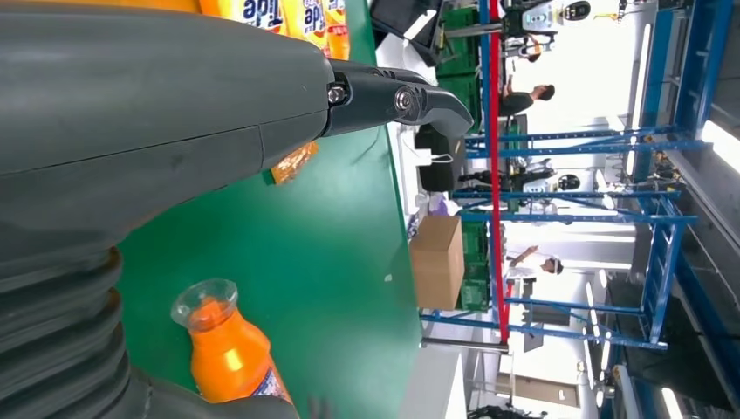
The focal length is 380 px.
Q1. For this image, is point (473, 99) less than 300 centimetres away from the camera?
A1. yes

